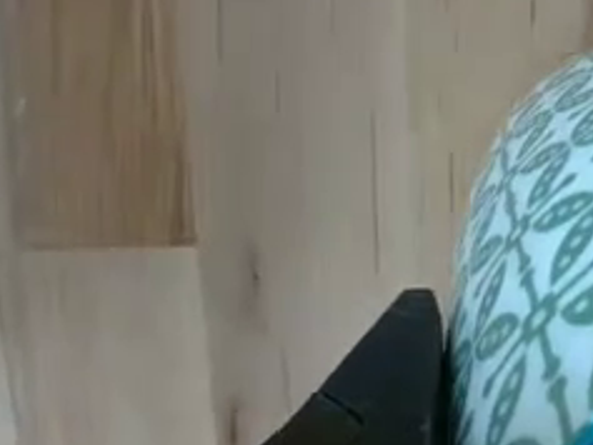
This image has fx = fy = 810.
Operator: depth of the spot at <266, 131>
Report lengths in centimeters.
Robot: 16.1 centimeters
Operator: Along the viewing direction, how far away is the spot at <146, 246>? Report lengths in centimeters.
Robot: 17.1 centimeters
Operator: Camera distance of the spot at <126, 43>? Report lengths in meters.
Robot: 0.160 meters
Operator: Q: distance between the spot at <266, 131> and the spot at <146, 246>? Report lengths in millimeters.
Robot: 35 millimeters
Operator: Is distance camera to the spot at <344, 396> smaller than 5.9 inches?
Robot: yes
